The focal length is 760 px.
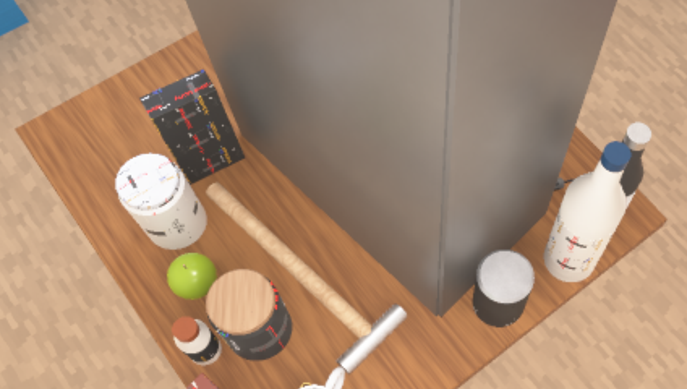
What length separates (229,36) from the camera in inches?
35.53

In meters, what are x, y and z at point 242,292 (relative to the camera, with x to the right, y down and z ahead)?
(-0.121, 0.120, 0.952)

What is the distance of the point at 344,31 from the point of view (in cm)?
63.9

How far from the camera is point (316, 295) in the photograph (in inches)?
41.51

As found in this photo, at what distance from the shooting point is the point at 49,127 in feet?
4.077

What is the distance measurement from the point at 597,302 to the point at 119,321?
1166mm

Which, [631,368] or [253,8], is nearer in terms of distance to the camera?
[253,8]

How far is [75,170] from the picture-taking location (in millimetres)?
1203

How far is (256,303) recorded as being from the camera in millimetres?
943

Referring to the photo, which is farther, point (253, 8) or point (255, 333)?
point (255, 333)

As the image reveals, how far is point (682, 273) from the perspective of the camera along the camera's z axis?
182.9 centimetres

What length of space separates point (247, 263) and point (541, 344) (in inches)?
37.45

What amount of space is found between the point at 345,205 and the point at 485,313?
0.235 m

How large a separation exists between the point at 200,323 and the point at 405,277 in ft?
0.884

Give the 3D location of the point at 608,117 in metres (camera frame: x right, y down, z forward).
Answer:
(0.739, -0.218, 2.057)

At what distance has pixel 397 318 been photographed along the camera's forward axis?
1.023 m

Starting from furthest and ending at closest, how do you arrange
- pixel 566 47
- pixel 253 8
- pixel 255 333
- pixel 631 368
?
pixel 631 368 > pixel 255 333 > pixel 253 8 > pixel 566 47
